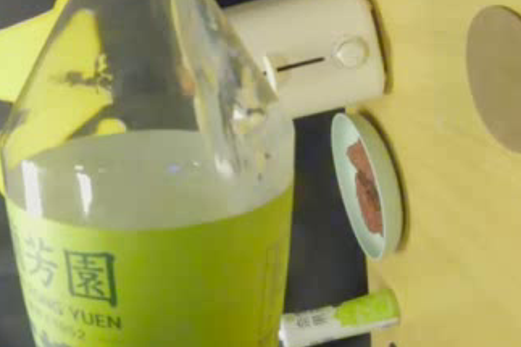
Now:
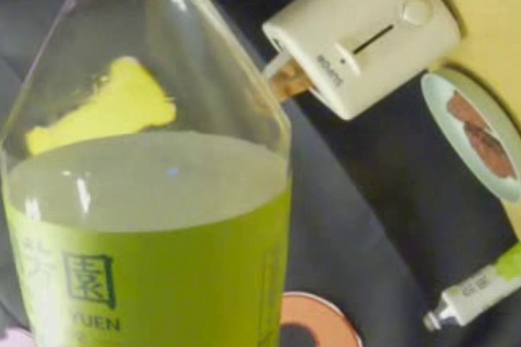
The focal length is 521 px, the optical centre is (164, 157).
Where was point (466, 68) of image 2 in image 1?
[377, 122]
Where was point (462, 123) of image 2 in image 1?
[355, 170]
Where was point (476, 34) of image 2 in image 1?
[397, 95]
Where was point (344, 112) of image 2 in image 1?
hidden
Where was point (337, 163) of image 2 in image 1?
hidden
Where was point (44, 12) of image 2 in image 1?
out of view
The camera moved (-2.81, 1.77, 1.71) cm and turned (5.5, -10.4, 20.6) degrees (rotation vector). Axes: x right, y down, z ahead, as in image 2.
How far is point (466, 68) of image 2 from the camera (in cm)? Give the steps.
Match in image 1: (377, 122)
Lens distortion: too large to triangulate
Depth by eye ≈ 59.1 cm
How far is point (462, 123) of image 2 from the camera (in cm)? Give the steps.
Match in image 1: (355, 170)
Lens distortion: too large to triangulate
Depth by eye ≈ 64.3 cm
